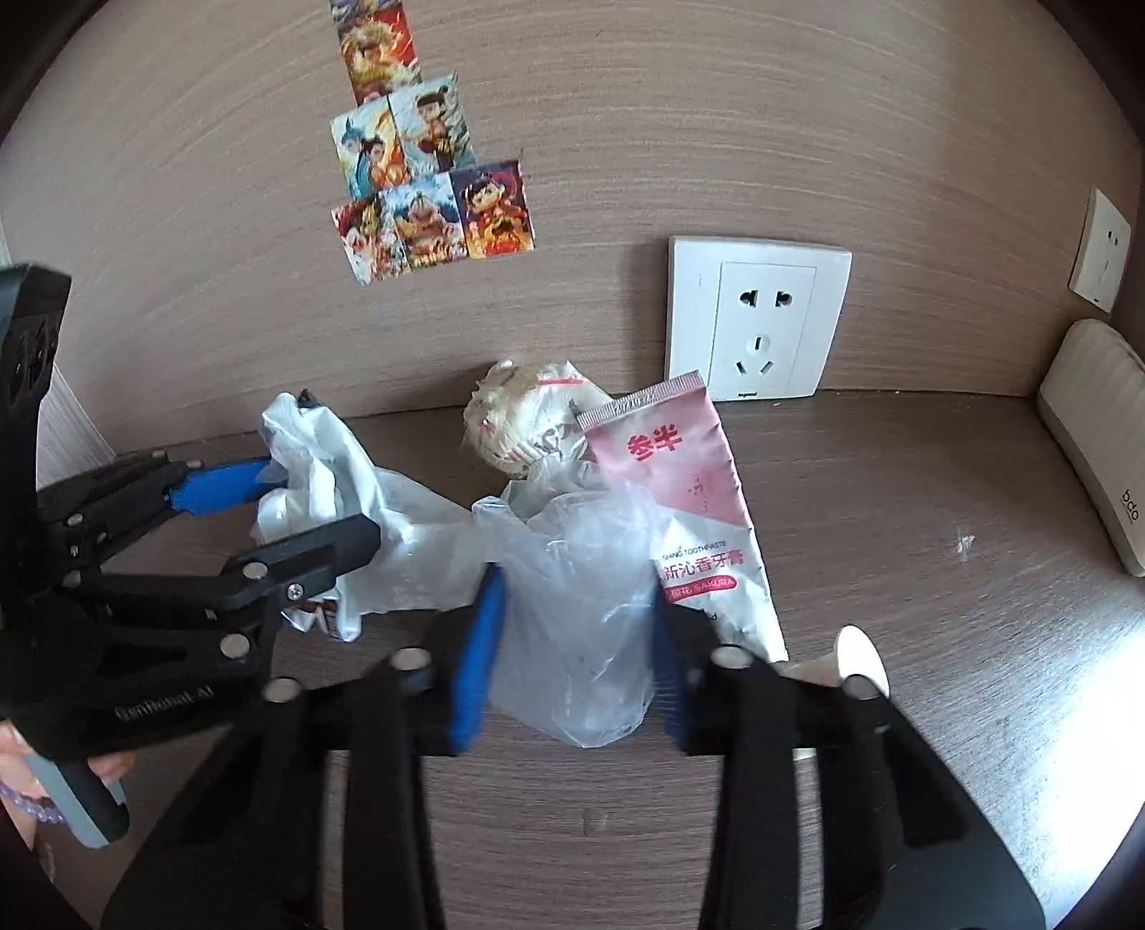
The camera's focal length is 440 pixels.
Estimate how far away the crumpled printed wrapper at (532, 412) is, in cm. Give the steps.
Actual size ≈ 5.1 cm
Opposite edges: (496, 468), (567, 362)
Size in the image = √((567 - 496)² + (468 - 362)²) = 128 px
Distance = focal length · actual size / size in the image = 440 · 5.1 / 128 = 17.5 cm
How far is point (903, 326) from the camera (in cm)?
17.5
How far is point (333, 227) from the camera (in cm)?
15.0
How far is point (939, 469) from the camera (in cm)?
16.8
